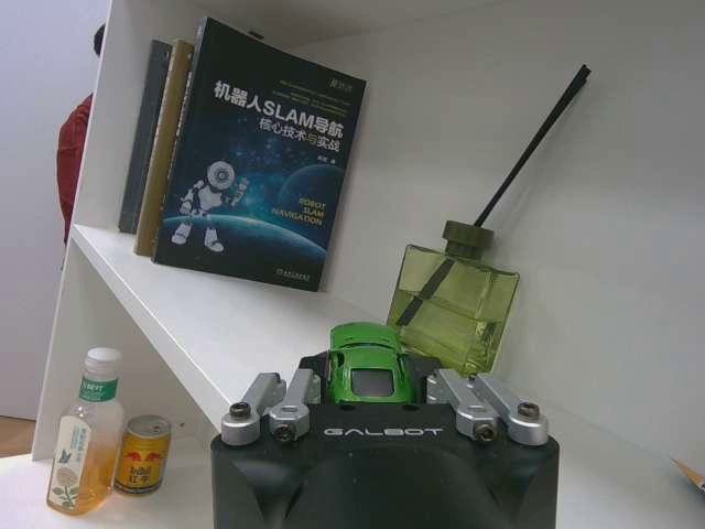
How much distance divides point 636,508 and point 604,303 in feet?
0.476

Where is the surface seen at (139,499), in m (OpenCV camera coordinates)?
(-0.285, 0.317, 0.586)

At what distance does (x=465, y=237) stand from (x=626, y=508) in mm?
207

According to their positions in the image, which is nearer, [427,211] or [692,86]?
[692,86]

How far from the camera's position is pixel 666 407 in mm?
274

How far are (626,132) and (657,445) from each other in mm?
215

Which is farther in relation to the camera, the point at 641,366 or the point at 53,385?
the point at 53,385

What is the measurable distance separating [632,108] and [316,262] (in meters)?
0.340

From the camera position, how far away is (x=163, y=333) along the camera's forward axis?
280mm

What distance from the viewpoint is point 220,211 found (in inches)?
18.63

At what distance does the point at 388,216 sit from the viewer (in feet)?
1.545

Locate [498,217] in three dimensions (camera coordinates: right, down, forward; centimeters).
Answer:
(13.3, -4.5, 37.7)

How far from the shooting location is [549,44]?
1.158 ft

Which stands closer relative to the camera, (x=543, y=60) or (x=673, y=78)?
(x=673, y=78)

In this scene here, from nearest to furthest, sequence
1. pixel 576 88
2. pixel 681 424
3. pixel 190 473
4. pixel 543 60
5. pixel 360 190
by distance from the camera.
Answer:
pixel 681 424
pixel 576 88
pixel 543 60
pixel 360 190
pixel 190 473

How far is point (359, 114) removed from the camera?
514 millimetres

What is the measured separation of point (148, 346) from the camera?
672 mm

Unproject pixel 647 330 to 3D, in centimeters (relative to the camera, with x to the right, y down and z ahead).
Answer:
(20.2, 4.1, 28.7)

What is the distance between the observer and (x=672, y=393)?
0.896ft

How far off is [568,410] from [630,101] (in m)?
0.230

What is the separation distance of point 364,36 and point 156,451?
24.07 inches

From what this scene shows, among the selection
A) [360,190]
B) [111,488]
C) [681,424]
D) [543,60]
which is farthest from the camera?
[111,488]

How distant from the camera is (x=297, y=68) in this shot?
0.483 m
